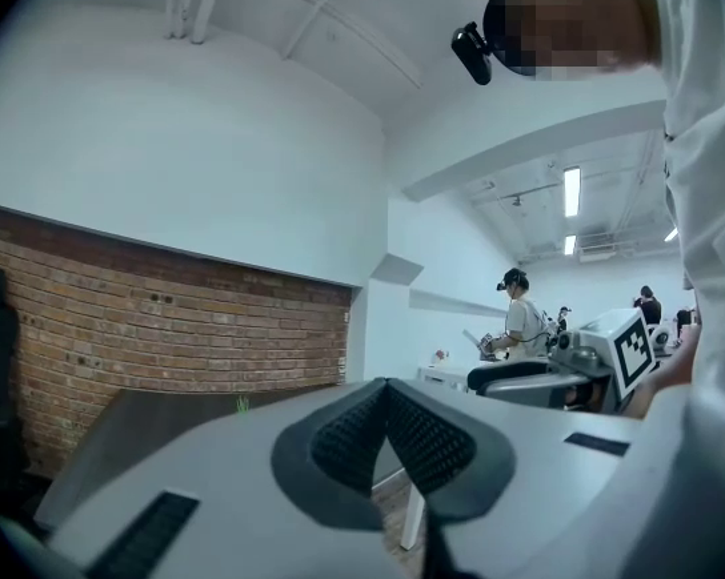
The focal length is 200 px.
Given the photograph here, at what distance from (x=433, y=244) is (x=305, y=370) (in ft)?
5.256

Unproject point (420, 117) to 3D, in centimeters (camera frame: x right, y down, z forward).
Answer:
(44.3, -138.9, 126.5)

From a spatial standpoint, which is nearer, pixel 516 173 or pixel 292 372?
pixel 292 372

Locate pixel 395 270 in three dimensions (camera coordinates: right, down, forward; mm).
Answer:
(219, -125, 1338)

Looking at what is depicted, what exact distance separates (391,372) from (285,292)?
34.53 inches

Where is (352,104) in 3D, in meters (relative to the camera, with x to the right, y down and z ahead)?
(-0.122, -1.625, 1.380)

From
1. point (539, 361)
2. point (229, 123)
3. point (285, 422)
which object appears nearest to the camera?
point (285, 422)

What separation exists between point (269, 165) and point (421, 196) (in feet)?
3.454

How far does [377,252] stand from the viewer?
1257 millimetres

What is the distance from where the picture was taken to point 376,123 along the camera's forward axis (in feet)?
5.083

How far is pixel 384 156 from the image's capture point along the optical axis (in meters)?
1.545

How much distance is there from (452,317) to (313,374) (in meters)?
1.781

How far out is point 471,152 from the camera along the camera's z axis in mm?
922

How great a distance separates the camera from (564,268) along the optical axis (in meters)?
3.543

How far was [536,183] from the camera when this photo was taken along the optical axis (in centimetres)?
196.8

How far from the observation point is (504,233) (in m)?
3.357

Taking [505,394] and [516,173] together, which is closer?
[505,394]

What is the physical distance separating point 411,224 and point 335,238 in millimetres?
556

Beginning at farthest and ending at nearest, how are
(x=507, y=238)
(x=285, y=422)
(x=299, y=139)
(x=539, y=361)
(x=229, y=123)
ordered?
(x=507, y=238) > (x=299, y=139) > (x=229, y=123) > (x=539, y=361) > (x=285, y=422)

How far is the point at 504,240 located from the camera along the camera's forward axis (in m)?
3.598

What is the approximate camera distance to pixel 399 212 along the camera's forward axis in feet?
4.261

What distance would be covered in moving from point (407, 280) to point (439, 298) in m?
0.757

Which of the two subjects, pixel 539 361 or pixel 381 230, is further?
pixel 381 230
